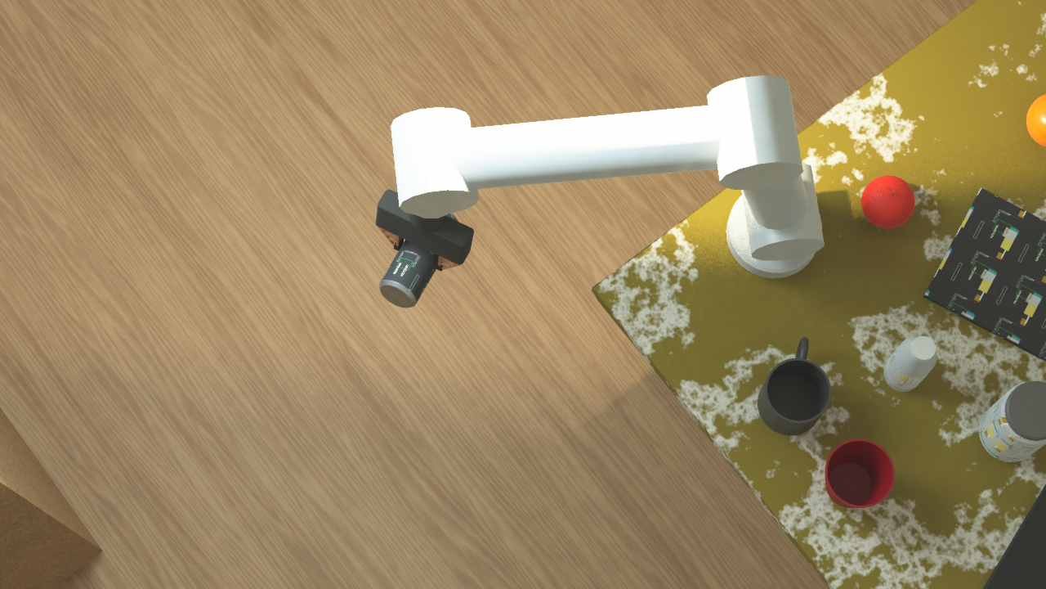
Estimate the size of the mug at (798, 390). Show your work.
Actual size ~ 10.0 cm
Endpoints: (766, 425), (820, 368)
Size in the image = sqrt((820 - 766)**2 + (425 - 368)**2) = 79 px
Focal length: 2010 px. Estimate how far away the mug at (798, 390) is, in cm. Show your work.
Distance = focal length * actual size / size in the image = 2010 * 10.0 / 79 = 254.4 cm
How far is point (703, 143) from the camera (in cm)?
223.9
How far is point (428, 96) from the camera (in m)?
3.421
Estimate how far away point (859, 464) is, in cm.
257.9
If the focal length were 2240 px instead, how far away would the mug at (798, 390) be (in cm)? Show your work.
Distance = focal length * actual size / size in the image = 2240 * 10.0 / 79 = 283.5 cm
